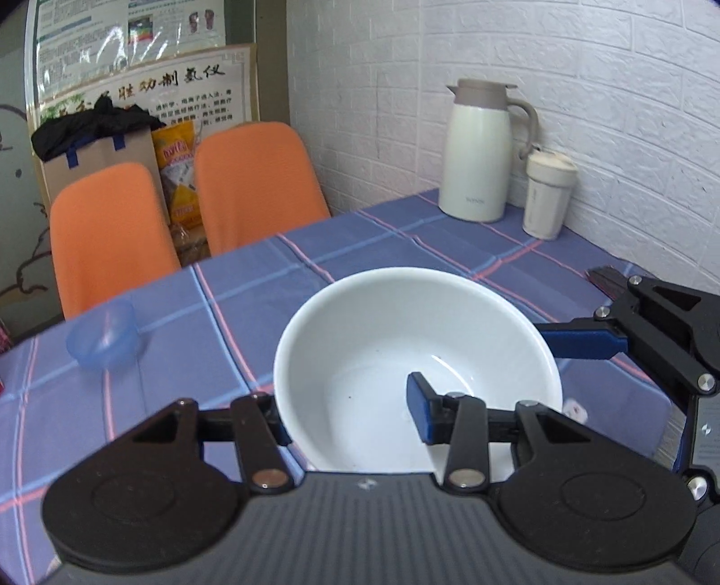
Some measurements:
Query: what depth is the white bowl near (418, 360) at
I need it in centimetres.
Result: 15.7 cm.
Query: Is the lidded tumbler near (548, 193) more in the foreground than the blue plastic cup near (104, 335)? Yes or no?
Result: No.
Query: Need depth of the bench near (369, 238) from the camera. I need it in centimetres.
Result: 51.4 cm.
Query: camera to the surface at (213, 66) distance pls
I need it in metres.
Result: 0.936 m.
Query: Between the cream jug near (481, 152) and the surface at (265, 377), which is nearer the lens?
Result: The surface at (265, 377).
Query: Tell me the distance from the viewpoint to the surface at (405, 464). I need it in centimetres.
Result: 13.4 cm.
